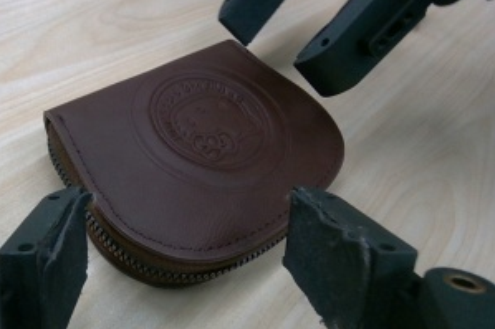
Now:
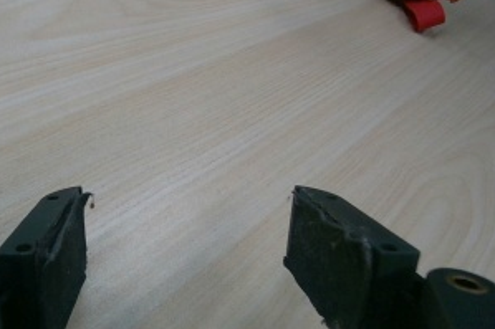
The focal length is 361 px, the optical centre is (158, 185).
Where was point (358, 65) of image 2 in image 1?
hidden
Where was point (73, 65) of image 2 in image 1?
[44, 104]
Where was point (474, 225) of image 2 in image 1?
[456, 231]
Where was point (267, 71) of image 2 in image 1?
hidden
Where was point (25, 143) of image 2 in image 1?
out of view
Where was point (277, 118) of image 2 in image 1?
hidden
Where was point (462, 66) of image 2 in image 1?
[447, 56]
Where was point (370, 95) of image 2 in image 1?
[349, 100]
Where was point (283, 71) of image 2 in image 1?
hidden
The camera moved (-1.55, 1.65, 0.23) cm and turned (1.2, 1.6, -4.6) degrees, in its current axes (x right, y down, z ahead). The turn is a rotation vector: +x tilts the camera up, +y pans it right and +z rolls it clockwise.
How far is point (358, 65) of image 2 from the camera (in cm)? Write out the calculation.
In image 1: hidden, so can't triangulate
Depth ≈ 22.7 cm
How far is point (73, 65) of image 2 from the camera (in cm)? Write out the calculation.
In image 1: (44, 104)
Lens distortion: small
With the camera's turn undone = (44, 104) rotated by (-1.2, -1.6, 4.6) degrees = (40, 102)
Disparity in y = 102 − 65 = 37 px
Pixels from centre = 102 − 185 = -83 px
Depth = (focal length × move down − pixels from centre × move ahead) ÷ disparity = (361 × 1.65 − (-83) × 0.23) ÷ 37 = (595.65 − (-19.09)) ÷ 37 = 614.74 ÷ 37 = 16.6 cm
